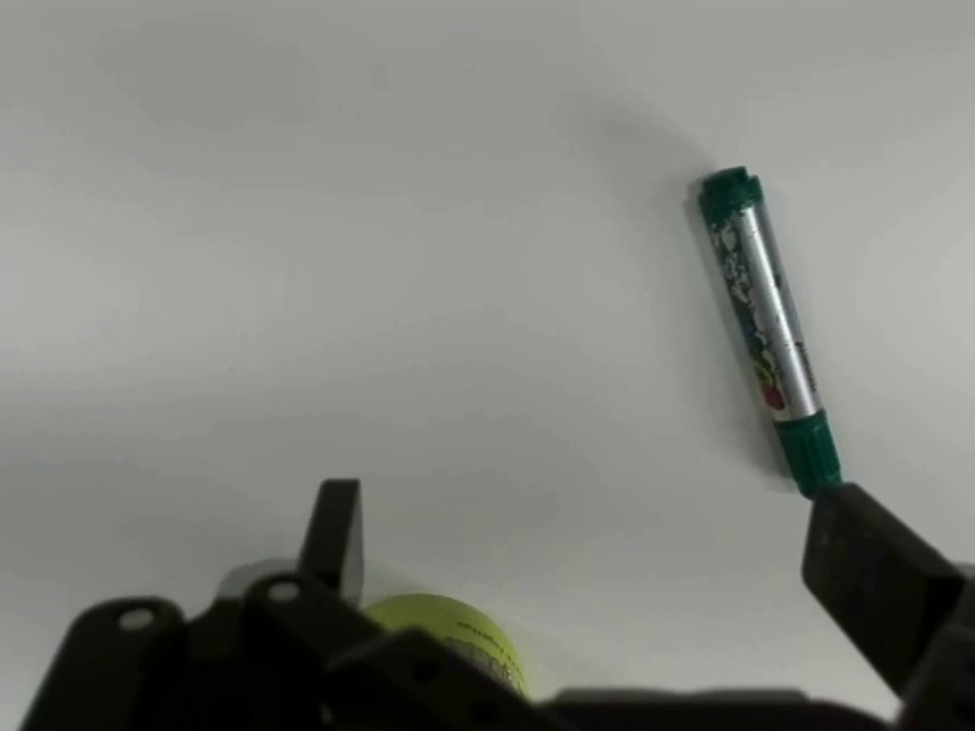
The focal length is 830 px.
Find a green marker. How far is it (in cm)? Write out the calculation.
Position in the image: (733, 211)
Opposite edges: (745, 340), (800, 324)
Size in the image = sqrt((800 - 745)**2 + (340 - 324)**2) = 57 px
Actual size ~ 1.9 cm
Depth = focal length * actual size / size in the image = 830 * 1.9 / 57 = 27.7 cm
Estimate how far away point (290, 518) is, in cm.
31.7
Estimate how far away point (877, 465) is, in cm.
30.3
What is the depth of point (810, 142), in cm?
27.7
